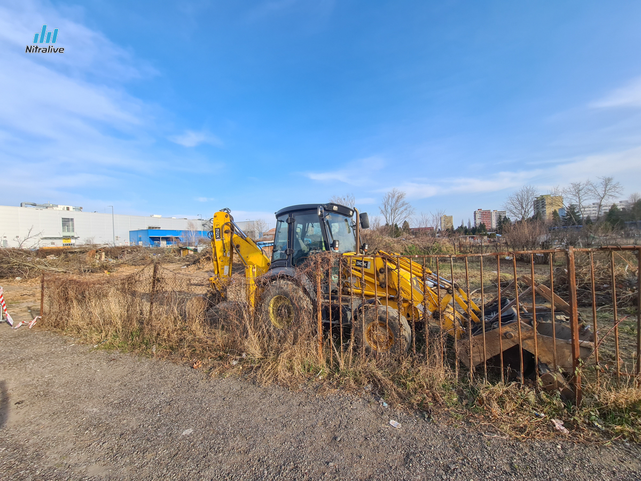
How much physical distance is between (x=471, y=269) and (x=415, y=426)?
1397 centimetres

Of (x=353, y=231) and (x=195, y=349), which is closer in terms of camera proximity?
(x=195, y=349)

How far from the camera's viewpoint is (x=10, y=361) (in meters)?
5.32

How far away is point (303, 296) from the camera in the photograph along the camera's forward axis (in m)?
4.88

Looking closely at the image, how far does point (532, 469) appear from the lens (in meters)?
2.55

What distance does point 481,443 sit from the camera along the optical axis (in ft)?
9.43

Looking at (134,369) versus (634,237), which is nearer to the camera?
(134,369)

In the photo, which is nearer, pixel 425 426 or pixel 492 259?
pixel 425 426

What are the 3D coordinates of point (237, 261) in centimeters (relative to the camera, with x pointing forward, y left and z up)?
(782, 206, -53)

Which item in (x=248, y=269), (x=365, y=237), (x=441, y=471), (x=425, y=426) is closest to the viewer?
(x=441, y=471)

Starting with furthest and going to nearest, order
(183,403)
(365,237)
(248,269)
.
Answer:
(365,237) → (248,269) → (183,403)

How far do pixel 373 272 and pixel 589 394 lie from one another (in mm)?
2927

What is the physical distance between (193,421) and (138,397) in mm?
1094

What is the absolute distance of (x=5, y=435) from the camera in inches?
127

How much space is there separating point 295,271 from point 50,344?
507 centimetres

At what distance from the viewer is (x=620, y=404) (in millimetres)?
3084

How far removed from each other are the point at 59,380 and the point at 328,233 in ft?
15.3

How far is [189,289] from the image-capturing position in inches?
257

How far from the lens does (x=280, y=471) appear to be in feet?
8.59

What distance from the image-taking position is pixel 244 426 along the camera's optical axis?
3.26 metres

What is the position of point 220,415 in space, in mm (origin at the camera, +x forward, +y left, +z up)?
(3463, 1102, -1936)

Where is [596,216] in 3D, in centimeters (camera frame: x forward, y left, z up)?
(3222, -2846, 250)

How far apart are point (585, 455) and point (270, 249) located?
8.75 metres
